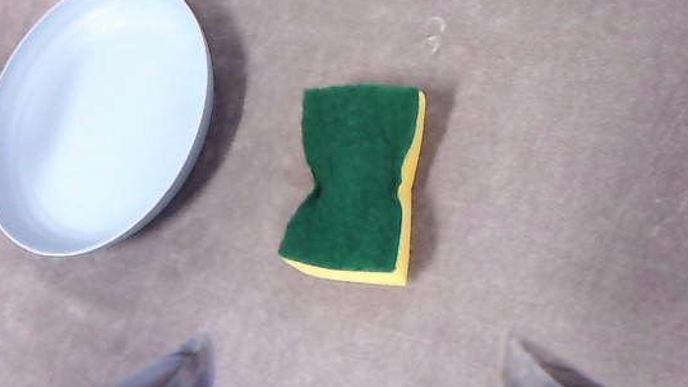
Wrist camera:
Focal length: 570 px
Along the tool axis, the sponge @ (356, 184) sits beyond the tool tip by 0.172 metres.
Measured sideways from the fingers, the position of the sponge @ (356, 184) is 0.001 metres to the left.
